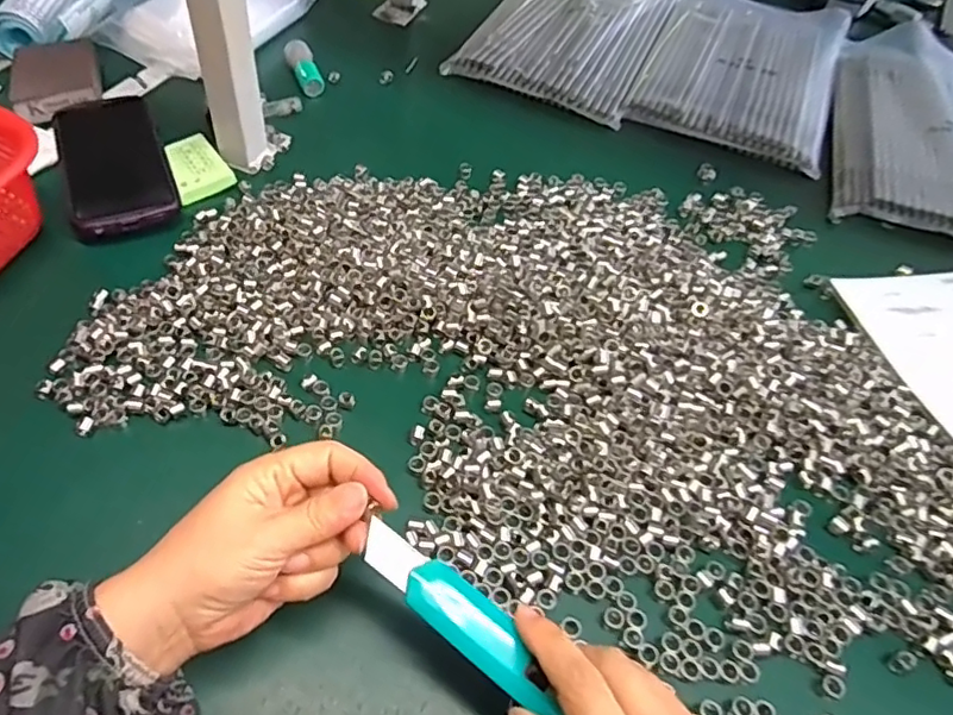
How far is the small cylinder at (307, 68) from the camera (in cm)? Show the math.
Edge pixels: (290, 40), (318, 97)
True size across the line of sight ~ 6.0 cm
Size in pixels = sqrt((318 - 290)**2 + (97 - 40)**2) = 64 px
Focal length ~ 660 px
Depth = focal length * true size / size in pixels = 660 * 6.0 / 64 = 61.9 cm
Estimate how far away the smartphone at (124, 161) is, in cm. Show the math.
Edge pixels: (99, 99), (130, 235)
True size across the line of sight ~ 11.2 cm
Size in pixels = sqrt((130 - 99)**2 + (235 - 99)**2) = 139 px
Depth = focal length * true size / size in pixels = 660 * 11.2 / 139 = 53.2 cm
